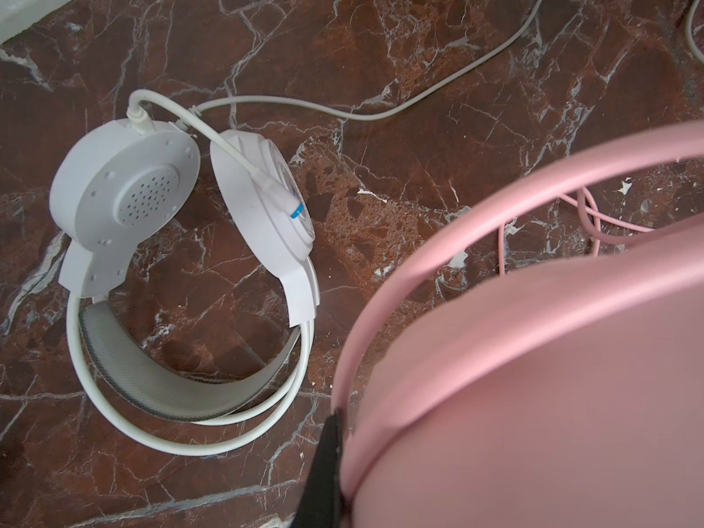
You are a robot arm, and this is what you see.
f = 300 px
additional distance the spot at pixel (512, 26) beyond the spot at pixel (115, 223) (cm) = 6.8
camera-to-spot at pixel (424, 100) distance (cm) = 26.4
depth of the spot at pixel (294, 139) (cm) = 26.2
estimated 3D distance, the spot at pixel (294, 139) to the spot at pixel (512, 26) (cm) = 21.6
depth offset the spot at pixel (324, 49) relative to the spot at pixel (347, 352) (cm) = 17.9
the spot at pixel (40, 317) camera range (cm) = 25.7
